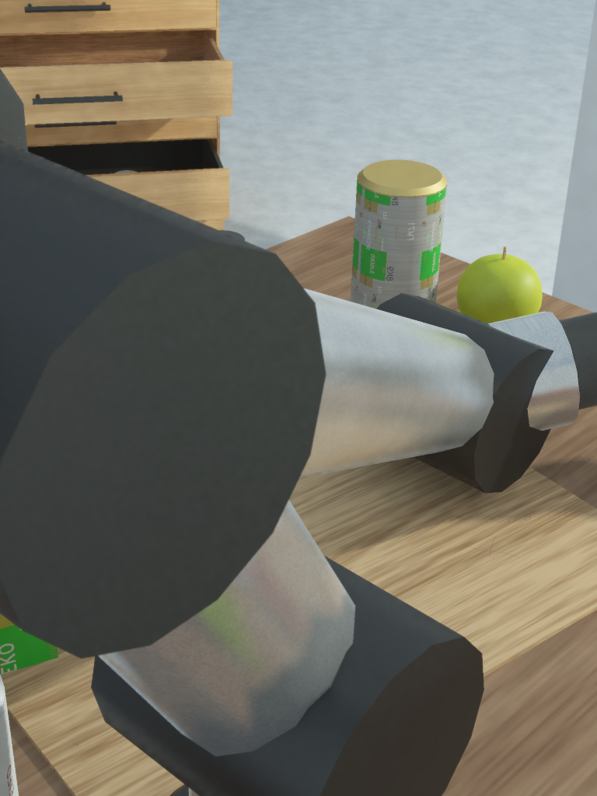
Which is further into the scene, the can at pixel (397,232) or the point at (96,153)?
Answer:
The point at (96,153).
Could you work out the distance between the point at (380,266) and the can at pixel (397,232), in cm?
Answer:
About 3.1 centimetres.
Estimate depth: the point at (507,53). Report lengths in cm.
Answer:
About 400.5 centimetres.
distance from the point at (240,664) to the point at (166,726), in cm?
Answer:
About 8.3 centimetres.
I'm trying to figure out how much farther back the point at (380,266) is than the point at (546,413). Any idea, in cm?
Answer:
About 16.1 centimetres.
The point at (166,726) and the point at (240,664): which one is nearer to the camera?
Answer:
The point at (240,664).
